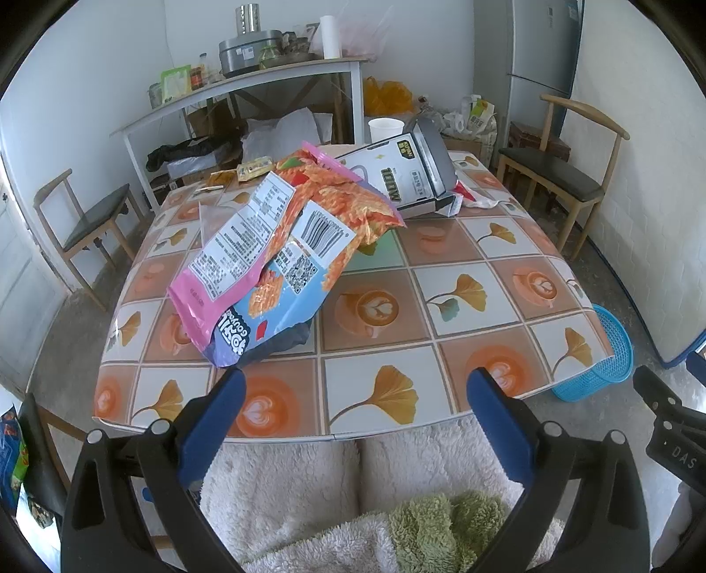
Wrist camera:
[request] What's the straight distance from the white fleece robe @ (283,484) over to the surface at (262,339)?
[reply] Around 4.9 inches
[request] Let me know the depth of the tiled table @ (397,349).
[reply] Around 8.7 inches
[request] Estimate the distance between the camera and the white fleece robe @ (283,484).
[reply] Around 7.0 inches
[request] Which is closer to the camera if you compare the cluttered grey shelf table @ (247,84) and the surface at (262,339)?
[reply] The surface at (262,339)
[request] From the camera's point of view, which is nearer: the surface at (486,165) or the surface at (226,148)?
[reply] The surface at (226,148)
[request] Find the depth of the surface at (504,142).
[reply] Around 51.5 inches
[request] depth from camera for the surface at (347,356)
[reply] Around 8.6 inches
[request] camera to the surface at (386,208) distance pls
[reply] Around 7.3 inches
